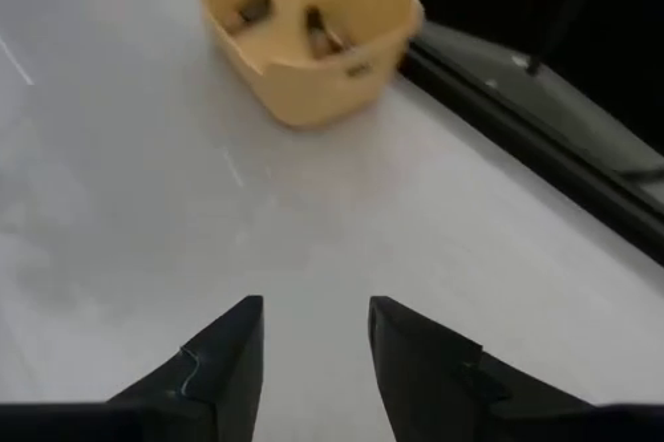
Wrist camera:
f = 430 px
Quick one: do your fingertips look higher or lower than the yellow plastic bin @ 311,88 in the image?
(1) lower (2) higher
(1) lower
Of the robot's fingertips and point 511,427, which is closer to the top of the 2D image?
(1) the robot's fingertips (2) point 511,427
(1) the robot's fingertips
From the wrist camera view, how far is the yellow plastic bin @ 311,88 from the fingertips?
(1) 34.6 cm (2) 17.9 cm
(2) 17.9 cm
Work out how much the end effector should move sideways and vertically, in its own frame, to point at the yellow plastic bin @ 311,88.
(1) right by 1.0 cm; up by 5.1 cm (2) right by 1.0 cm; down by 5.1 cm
(1) right by 1.0 cm; up by 5.1 cm
